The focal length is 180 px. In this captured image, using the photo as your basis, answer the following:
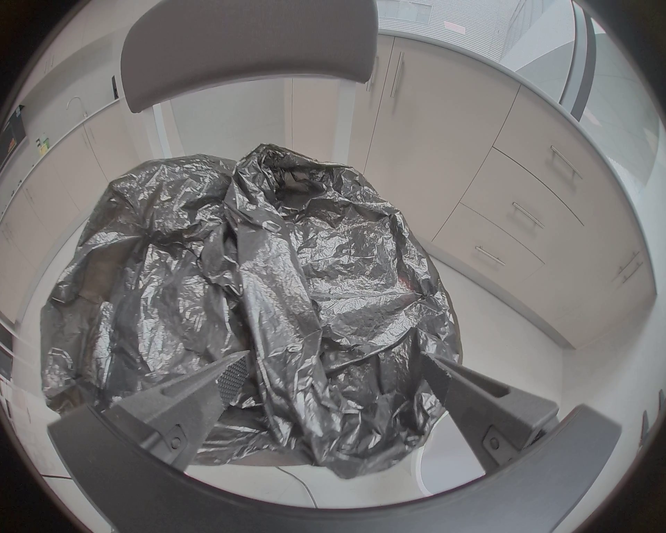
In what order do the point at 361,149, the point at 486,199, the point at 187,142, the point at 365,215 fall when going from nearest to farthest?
the point at 365,215 → the point at 187,142 → the point at 486,199 → the point at 361,149

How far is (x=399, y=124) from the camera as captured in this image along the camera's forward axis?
47.5cm

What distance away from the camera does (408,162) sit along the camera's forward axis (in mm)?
551

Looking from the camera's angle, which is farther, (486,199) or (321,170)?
(486,199)

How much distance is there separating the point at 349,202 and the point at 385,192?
0.567 metres

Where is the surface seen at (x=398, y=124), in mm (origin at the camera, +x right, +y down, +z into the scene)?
(215, -469, 477)

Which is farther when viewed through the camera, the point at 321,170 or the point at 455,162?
the point at 455,162

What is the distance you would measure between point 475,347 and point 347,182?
80.3 cm

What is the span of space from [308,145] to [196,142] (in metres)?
0.461

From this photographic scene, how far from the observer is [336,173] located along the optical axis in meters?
0.219

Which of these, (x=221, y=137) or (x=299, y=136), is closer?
(x=221, y=137)

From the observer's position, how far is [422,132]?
0.453 metres

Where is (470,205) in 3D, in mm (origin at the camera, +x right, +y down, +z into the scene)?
(490, -220, 522)

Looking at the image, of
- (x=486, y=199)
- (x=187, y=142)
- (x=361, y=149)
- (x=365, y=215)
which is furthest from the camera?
(x=361, y=149)

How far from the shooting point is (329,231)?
0.647 feet

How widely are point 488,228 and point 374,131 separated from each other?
54.7 cm

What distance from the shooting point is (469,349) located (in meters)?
0.574

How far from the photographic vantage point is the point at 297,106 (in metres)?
0.584

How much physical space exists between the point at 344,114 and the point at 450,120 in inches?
16.10

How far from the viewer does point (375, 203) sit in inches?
8.19

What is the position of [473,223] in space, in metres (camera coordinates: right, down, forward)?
(0.527, -0.163, 0.559)

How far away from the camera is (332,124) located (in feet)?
1.922
